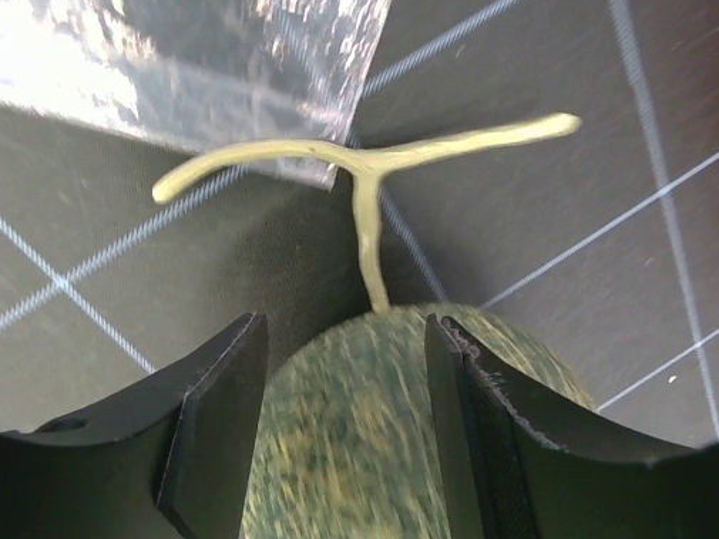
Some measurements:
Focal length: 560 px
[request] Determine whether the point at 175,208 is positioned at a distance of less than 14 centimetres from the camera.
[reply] No
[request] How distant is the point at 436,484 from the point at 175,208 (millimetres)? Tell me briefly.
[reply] The estimated distance from the point at 436,484 to the point at 175,208 is 118 millimetres.
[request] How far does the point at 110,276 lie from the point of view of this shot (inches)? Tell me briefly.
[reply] Looking through the camera, the point at 110,276 is about 7.4 inches away.
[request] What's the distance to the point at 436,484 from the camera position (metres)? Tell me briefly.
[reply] Measured from the camera, the point at 436,484 is 0.139 metres away.
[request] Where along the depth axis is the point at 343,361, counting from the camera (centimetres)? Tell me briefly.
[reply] From the lens, the point at 343,361 is about 16.6 centimetres away.
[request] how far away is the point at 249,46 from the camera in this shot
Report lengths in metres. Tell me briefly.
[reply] The distance between the lens and the point at 249,46 is 0.168 metres.
